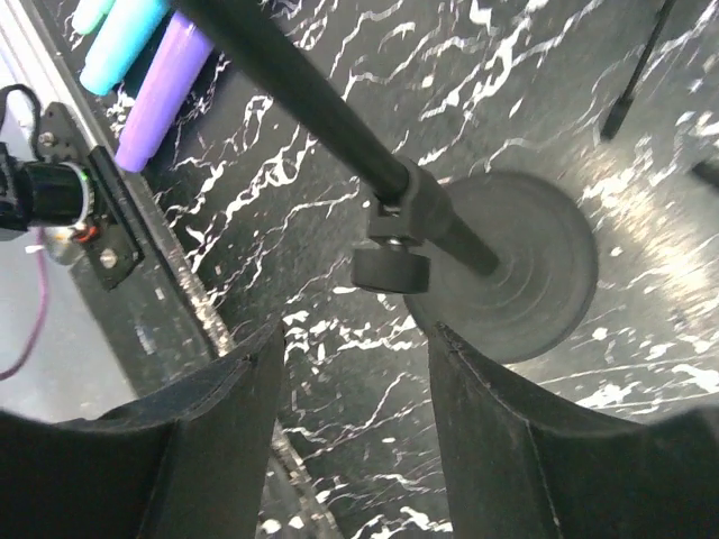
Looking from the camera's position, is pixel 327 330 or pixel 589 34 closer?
pixel 589 34

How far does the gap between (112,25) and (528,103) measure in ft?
1.12

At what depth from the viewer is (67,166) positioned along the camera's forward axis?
0.43m

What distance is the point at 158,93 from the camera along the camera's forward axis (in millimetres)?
352

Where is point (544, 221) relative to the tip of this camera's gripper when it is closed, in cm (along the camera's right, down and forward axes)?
(11.1, -5.1, 11.2)

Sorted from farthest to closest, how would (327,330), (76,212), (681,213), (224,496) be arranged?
1. (76,212)
2. (327,330)
3. (681,213)
4. (224,496)

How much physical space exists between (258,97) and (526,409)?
332 mm

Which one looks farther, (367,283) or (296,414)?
(296,414)

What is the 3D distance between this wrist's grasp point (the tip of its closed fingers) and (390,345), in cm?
17.5

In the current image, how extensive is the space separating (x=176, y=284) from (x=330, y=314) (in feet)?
0.56

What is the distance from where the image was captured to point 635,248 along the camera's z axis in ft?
0.80

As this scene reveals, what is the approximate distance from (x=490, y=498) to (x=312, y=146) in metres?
0.29

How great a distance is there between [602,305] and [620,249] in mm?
34

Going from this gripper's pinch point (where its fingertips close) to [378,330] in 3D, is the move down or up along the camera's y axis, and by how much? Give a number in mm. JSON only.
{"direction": "down", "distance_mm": 22}

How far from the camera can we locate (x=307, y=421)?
0.36m

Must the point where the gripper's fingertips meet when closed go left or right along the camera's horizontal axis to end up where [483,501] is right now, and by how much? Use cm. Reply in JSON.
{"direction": "right", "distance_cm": 2.5}

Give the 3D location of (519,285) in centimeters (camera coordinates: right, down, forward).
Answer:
(9.8, 0.7, 27.0)

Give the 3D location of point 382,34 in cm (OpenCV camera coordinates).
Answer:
(1.5, -16.1, 29.4)

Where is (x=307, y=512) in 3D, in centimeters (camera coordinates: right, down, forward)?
(-4.6, 20.6, 37.8)

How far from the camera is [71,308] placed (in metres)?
0.49

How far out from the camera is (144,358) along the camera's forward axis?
0.45 metres

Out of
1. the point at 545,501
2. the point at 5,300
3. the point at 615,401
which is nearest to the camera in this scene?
the point at 545,501

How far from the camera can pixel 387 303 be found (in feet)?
1.04

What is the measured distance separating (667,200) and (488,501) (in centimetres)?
22.5

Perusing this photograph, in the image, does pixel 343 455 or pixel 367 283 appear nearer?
pixel 367 283

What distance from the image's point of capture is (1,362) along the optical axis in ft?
1.90

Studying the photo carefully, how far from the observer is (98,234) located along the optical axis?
0.45m
